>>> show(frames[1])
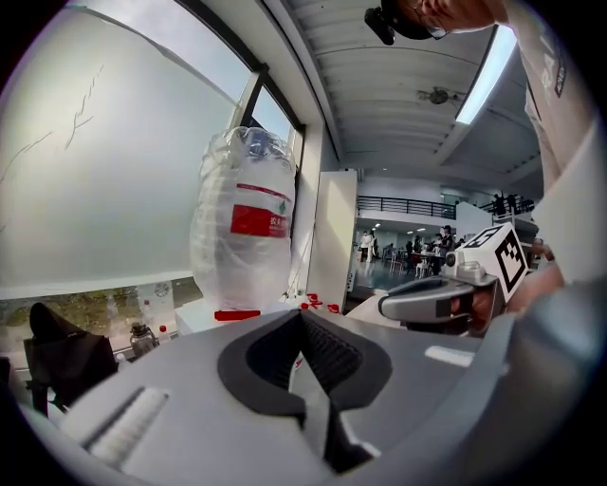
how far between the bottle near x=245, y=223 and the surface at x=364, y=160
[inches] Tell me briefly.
roughly 117.7 in
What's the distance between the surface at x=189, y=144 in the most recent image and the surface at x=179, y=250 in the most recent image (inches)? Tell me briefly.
Around 23.2 in.
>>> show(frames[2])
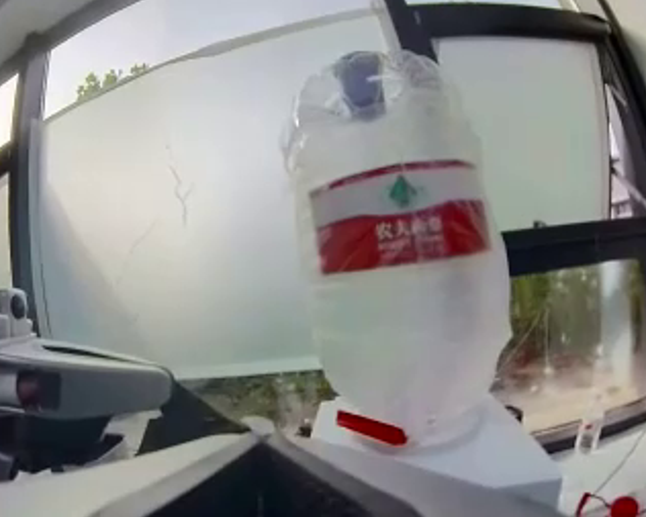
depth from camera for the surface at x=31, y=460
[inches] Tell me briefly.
Maybe 4.7 in.
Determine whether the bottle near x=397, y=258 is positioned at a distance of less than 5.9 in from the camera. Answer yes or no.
No
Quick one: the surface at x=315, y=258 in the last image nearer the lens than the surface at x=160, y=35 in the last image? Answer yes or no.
Yes
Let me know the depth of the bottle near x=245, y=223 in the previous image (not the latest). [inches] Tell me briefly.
Close to 10.5 in.
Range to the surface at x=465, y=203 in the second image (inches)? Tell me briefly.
12.2 in.
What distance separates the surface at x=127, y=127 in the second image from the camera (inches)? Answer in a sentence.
I'd say 40.9 in.
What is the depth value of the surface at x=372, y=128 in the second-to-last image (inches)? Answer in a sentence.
I'd estimate 69.4 in.
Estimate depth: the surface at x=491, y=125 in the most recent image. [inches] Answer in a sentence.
Its depth is about 38.4 in.
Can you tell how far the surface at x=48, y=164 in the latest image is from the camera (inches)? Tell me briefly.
41.9 in from the camera.
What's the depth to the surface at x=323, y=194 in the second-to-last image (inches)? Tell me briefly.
Depth: 59.1 in.
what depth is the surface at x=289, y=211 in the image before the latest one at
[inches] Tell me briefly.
Looks like 14.1 in.
